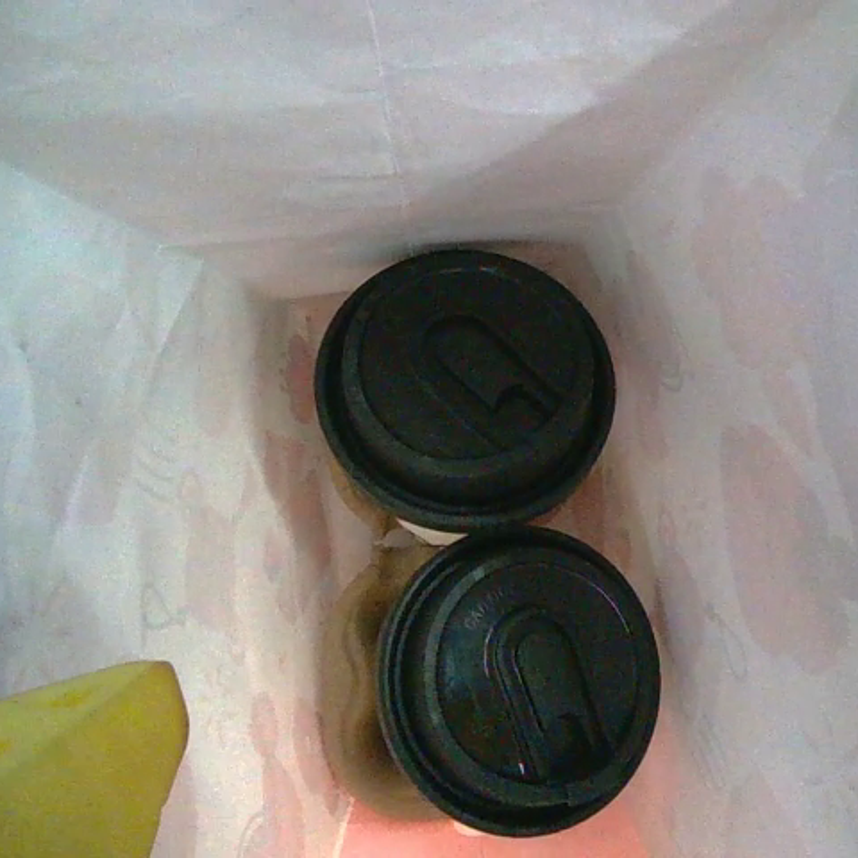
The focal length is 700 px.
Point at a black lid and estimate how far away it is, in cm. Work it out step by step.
Pixel: (521, 674)
Endpoints: (381, 681), (658, 681)
Apparent size = 658 - 381 = 277 px
Actual size ≈ 7.8 cm
Depth = focal length × actual size / apparent size = 700 × 7.8 / 277 = 19.7 cm
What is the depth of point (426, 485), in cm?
19.0
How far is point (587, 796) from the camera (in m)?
0.19
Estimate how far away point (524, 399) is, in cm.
19.5
